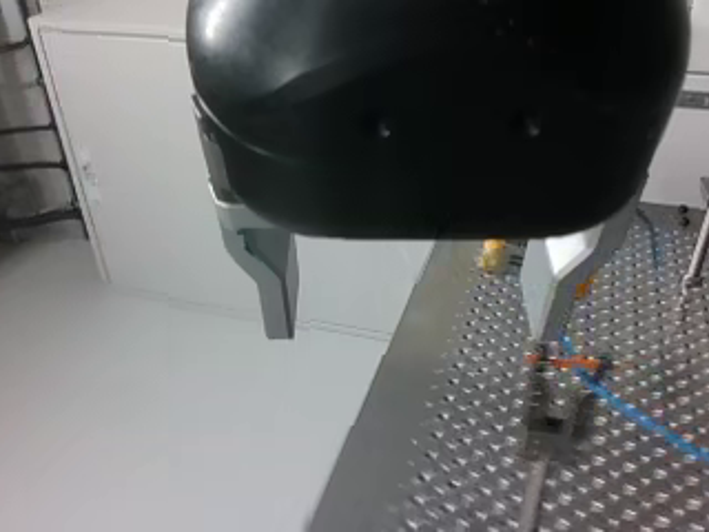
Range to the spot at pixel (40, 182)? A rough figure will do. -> about 203 cm
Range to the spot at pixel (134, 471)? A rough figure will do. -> about 135 cm
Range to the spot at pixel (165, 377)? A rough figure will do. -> about 157 cm
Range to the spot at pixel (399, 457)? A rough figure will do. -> about 47 cm
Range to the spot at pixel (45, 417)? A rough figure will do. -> about 148 cm
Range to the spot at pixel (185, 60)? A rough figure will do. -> about 141 cm
